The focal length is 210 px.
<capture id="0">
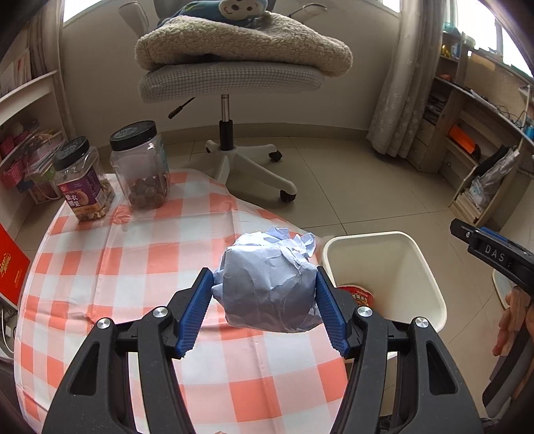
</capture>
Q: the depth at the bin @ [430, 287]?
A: About 28.0 cm
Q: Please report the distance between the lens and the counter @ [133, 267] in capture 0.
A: About 28.2 cm
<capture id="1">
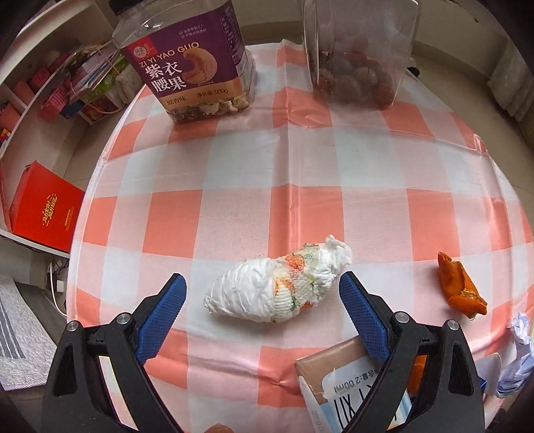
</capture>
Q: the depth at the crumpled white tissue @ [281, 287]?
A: About 10.1 cm
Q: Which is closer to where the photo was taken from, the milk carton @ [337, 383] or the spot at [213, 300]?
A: The milk carton @ [337, 383]
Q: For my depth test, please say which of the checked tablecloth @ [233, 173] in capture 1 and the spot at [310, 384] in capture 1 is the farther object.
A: The checked tablecloth @ [233, 173] in capture 1
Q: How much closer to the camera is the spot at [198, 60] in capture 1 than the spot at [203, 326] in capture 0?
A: 11.5 cm
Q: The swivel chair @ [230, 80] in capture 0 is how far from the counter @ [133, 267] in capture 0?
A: About 39.1 cm
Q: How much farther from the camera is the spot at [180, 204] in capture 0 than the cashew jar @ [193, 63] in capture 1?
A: 26.5 cm
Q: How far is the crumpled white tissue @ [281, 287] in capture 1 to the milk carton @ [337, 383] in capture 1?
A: About 6.1 cm
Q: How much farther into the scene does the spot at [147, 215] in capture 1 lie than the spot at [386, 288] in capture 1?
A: About 5.1 cm
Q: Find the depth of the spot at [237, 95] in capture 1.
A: About 16.5 cm
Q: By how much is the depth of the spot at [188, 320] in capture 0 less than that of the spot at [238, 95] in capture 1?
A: 9.0 cm
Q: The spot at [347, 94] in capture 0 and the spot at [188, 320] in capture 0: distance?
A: About 144.4 cm
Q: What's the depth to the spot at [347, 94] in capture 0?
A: About 107.3 cm
